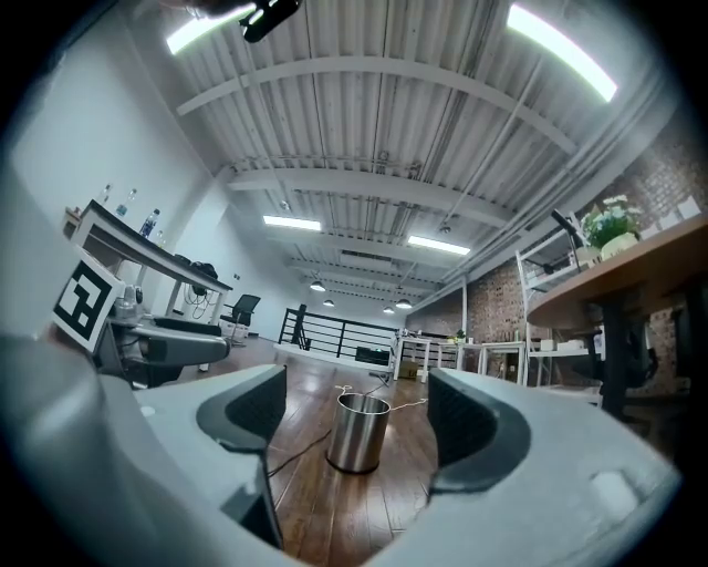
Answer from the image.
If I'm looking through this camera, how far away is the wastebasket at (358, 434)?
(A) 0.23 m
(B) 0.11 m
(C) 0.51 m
C

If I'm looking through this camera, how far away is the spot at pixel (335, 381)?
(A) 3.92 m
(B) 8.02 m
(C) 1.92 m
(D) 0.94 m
C

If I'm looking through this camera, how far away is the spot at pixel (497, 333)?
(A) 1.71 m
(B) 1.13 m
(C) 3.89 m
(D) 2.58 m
D

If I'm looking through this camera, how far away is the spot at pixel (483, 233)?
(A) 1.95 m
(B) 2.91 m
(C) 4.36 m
B

